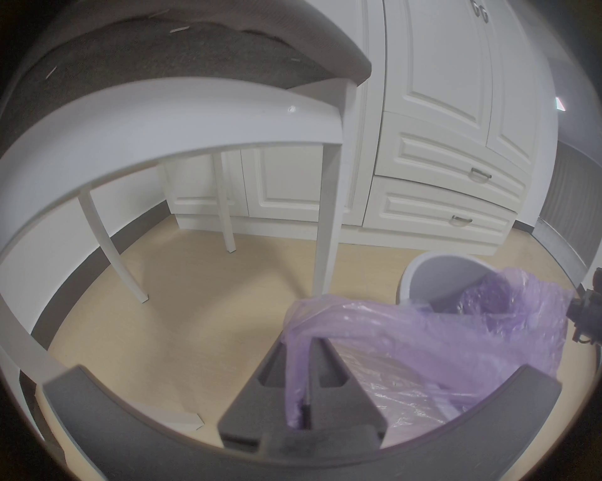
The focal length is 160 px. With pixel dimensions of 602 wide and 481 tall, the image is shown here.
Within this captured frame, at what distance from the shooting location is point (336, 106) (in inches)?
5.12

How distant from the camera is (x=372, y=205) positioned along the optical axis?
1.606 feet

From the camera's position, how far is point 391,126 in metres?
0.34

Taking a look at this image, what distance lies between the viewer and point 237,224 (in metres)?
0.61

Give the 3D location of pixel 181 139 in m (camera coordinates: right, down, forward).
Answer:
(-0.051, -0.044, 0.052)

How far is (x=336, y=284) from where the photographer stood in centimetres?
44.0

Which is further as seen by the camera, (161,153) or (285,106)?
(285,106)

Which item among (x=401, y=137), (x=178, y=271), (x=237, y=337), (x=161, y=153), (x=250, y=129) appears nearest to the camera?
(x=161, y=153)

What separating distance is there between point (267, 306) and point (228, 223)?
283 millimetres

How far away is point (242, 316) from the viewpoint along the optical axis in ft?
1.14

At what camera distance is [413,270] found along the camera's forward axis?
15.0 centimetres

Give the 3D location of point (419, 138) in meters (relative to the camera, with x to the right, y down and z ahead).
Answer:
(0.336, -0.289, 0.345)

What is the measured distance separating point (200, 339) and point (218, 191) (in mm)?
379

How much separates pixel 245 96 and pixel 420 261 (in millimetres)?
216

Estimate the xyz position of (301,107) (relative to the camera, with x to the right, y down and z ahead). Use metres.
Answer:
(0.000, -0.095, 0.096)

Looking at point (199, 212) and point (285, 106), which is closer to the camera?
point (285, 106)

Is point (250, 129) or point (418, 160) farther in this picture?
point (418, 160)

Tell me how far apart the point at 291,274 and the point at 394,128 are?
507 mm

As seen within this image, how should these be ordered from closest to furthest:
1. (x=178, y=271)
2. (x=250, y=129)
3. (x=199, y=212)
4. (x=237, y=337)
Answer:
(x=250, y=129), (x=237, y=337), (x=178, y=271), (x=199, y=212)

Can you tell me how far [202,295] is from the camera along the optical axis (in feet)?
1.27

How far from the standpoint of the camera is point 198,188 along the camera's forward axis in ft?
1.74

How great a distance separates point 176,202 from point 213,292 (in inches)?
17.58

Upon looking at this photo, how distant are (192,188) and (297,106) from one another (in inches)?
23.94
